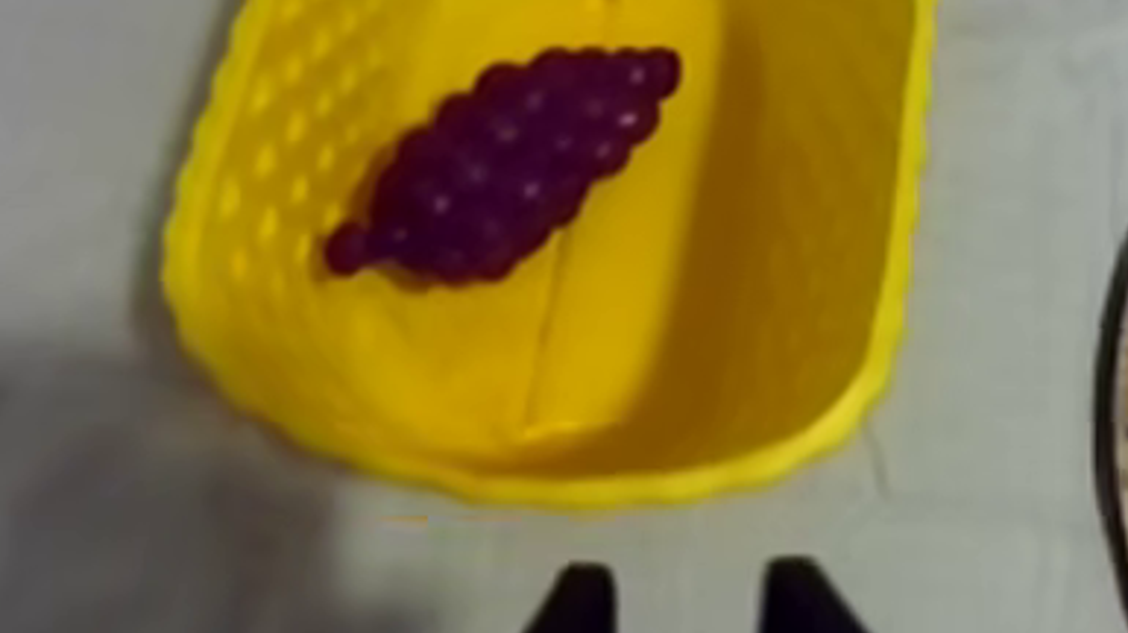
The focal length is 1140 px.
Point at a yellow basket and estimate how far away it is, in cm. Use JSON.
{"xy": [862, 147], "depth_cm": 33.9}
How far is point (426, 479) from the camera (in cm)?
28.3
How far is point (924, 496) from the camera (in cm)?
39.5
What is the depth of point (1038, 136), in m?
0.436
